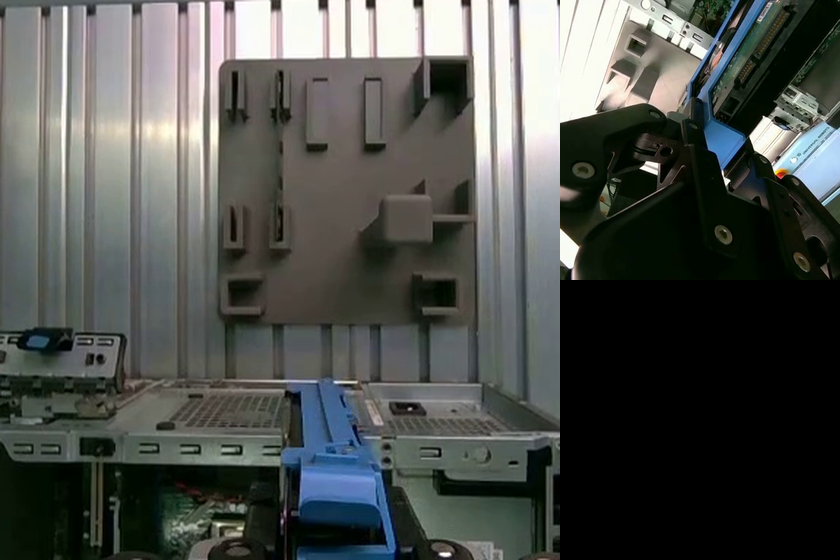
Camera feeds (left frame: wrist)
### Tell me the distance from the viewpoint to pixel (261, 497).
It's 13.4 cm away.

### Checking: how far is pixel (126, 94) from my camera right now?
The depth is 48.8 cm.

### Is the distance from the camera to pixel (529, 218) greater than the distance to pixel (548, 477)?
Yes

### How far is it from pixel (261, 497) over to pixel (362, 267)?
Close to 34.5 cm.

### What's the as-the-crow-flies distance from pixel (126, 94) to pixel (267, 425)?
Around 31.3 cm.

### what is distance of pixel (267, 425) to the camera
Around 32.8 cm.

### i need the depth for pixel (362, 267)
46.7 cm.

